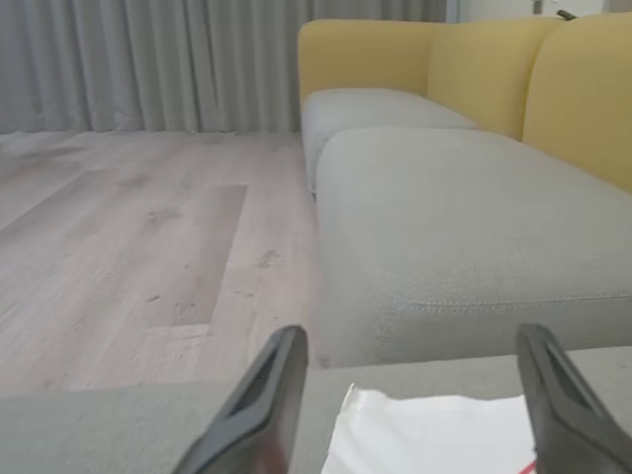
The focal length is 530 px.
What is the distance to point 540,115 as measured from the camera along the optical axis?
141.5cm

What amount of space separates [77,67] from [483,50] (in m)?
2.561

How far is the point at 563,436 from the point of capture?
0.073 m

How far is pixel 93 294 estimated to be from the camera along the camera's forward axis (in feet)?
4.437

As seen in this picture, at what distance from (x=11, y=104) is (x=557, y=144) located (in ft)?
10.859

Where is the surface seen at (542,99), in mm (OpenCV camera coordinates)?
(615, -380, 1406)

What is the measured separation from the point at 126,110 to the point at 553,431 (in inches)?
148.27

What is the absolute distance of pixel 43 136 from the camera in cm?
340.5

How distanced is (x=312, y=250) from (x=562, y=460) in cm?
153.3

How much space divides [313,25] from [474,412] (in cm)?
283.7

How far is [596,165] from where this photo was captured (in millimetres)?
1119

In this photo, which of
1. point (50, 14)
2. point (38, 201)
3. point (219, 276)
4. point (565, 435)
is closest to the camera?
point (565, 435)

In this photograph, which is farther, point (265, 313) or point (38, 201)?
point (38, 201)

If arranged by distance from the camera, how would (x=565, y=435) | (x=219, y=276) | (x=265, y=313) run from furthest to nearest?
1. (x=219, y=276)
2. (x=265, y=313)
3. (x=565, y=435)

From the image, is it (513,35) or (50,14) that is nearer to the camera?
(513,35)

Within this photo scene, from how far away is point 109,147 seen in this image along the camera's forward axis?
3.117m

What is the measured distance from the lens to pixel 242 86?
11.604 feet

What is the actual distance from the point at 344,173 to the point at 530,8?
1.598 meters

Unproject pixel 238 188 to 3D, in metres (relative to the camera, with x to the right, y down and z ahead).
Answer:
(-0.306, -0.191, 2.283)

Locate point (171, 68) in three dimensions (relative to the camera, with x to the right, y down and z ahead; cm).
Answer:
(-84.9, -100.4, 349.5)

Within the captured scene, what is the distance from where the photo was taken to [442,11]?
3.428 metres

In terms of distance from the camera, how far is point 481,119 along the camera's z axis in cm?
185.5

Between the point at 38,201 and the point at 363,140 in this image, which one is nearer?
the point at 363,140
